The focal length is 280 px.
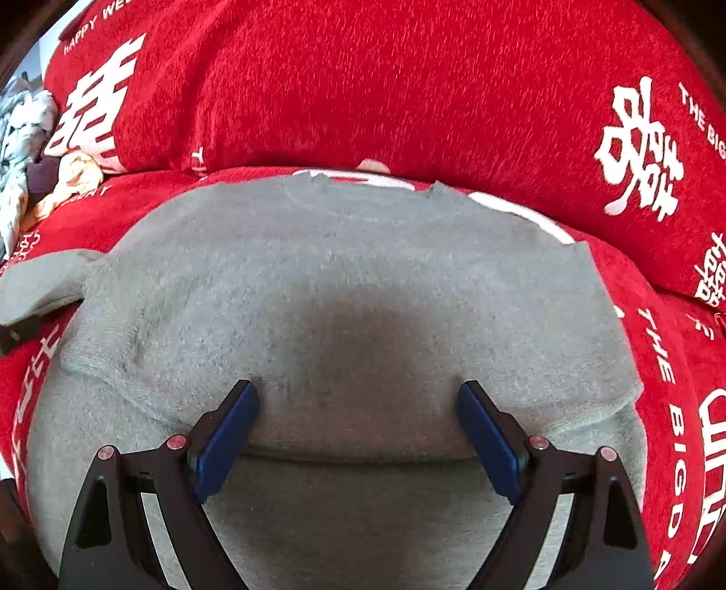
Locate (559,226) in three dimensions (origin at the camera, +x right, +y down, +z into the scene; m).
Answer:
(0.244, -0.100, 0.260)

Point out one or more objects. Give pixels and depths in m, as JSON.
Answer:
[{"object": "grey garment", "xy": [344, 282], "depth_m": 0.155}, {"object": "red cover", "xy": [363, 90], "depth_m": 0.211}]

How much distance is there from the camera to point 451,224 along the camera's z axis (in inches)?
8.47

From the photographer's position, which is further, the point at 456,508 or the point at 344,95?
the point at 344,95

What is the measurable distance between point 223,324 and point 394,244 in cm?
12.3

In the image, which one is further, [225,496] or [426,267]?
[426,267]

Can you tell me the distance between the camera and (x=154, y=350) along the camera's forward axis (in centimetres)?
11.9

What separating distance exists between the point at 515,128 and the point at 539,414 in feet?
0.837

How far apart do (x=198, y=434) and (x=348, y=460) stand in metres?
0.060

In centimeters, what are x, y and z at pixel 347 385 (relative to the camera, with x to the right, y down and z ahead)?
(-0.4, 3.4, 12.3)

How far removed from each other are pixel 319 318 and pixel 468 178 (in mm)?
240

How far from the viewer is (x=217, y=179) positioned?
0.956 ft

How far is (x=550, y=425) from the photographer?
4.01 inches

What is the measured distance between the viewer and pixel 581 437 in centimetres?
9.4

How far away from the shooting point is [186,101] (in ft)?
0.784

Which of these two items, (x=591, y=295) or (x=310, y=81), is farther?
(x=310, y=81)

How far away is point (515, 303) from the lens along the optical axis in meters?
0.154

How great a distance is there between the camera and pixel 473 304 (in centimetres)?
15.0
